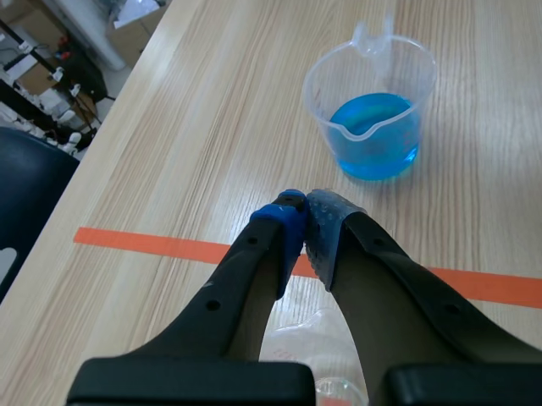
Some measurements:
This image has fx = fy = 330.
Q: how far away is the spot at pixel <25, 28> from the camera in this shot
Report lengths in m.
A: 1.838 m.
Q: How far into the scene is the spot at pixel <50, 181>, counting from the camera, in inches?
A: 20.9 in.
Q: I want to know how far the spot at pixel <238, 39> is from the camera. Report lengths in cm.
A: 47.8 cm.
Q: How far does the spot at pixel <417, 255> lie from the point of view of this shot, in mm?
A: 250 mm.
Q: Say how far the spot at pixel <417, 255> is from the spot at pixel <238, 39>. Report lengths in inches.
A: 15.5 in.
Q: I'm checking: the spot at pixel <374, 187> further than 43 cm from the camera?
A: No.
